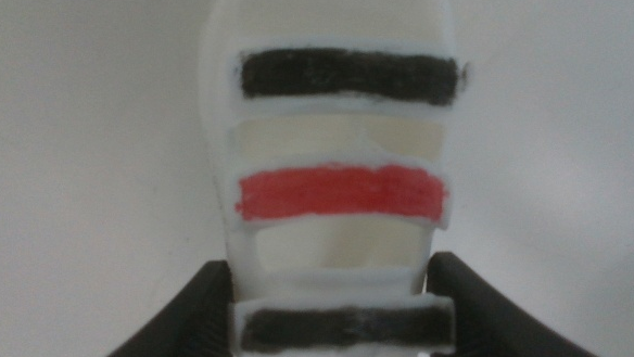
<question>Is the separation between the surface at (562,273) and the camera under 7 centimeters?</question>
<answer>No</answer>
<question>From the camera, how far is the surface at (287,280) in centimetres? Tell me briefly.</question>
<answer>Maybe 9.1 centimeters.</answer>
<question>Okay, the surface at (106,97) versus the surface at (142,349): which one's closer to the camera? Tell me briefly.</question>
<answer>The surface at (142,349) is closer to the camera.</answer>
